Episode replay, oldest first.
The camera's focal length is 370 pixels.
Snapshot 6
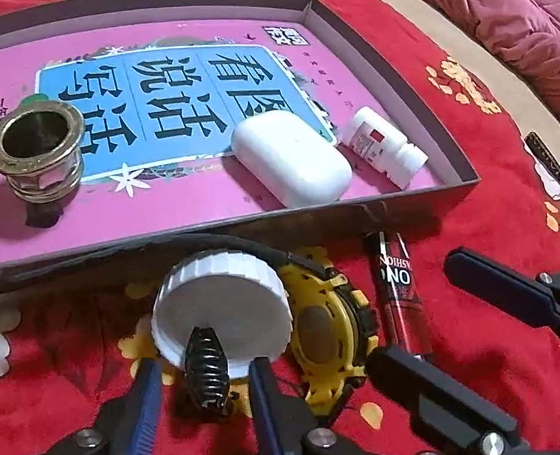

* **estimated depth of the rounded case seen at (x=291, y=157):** 16.5 centimetres
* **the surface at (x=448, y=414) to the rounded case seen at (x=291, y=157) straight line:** 12.3 centimetres
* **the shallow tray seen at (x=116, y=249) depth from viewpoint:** 11.0 centimetres
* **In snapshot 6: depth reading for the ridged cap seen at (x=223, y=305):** 11.9 centimetres
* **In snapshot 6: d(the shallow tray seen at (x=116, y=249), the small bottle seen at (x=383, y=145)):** 14.8 centimetres
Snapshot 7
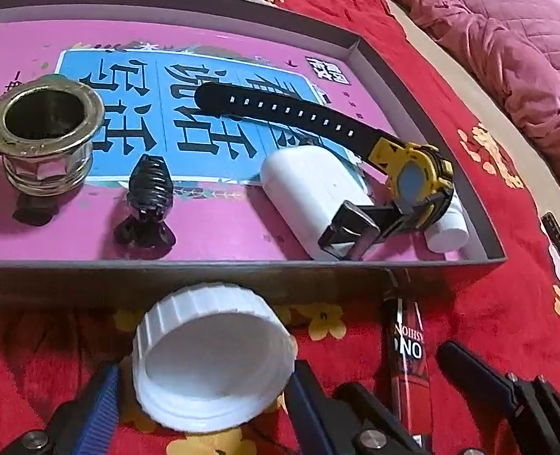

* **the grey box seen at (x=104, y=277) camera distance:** 9.0 centimetres
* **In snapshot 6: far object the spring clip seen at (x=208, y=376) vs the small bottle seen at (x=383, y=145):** the small bottle
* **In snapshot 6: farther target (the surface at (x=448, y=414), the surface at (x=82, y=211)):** the surface at (x=82, y=211)
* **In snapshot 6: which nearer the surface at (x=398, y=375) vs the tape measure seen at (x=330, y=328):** the surface at (x=398, y=375)
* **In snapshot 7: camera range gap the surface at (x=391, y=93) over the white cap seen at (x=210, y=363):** 16.2 centimetres
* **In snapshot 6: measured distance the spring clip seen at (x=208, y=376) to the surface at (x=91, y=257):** 5.7 centimetres
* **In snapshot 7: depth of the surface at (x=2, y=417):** 7.8 centimetres
